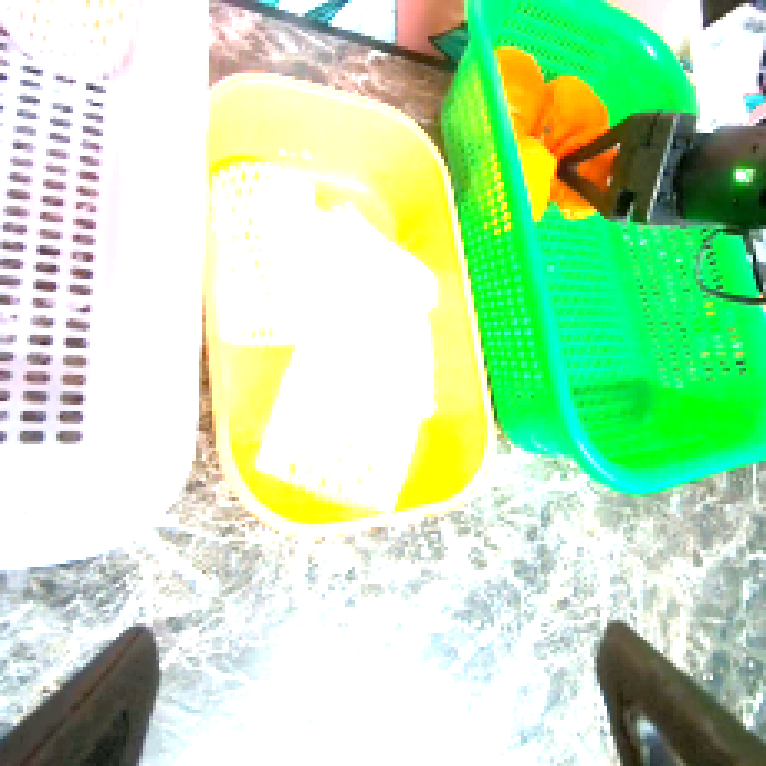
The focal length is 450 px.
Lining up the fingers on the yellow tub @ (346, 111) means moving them 1.7 centimeters to the left and 10.7 centimeters up.
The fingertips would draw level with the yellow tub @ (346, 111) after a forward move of 27.5 centimeters.
